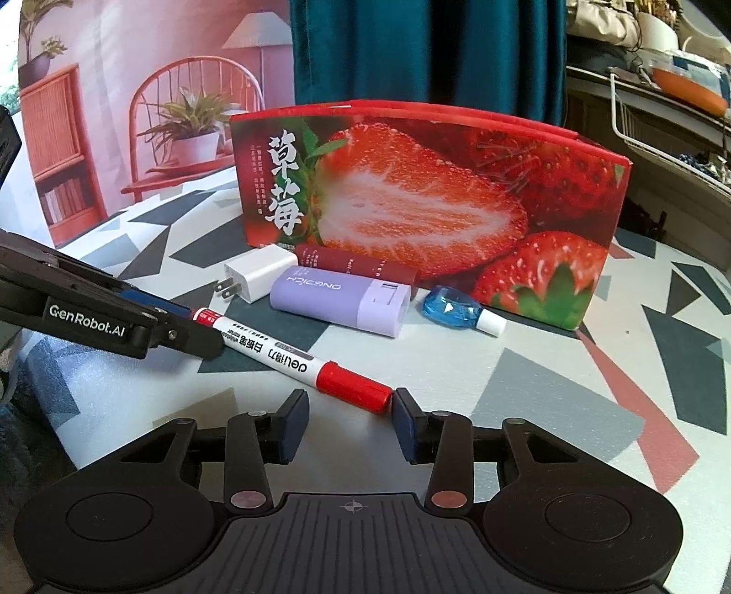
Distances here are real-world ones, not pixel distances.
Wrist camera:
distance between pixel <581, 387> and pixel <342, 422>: 14.4 centimeters
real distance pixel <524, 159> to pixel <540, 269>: 7.2 centimeters
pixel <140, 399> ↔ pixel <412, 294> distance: 19.0 centimeters
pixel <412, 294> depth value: 23.5 centimeters
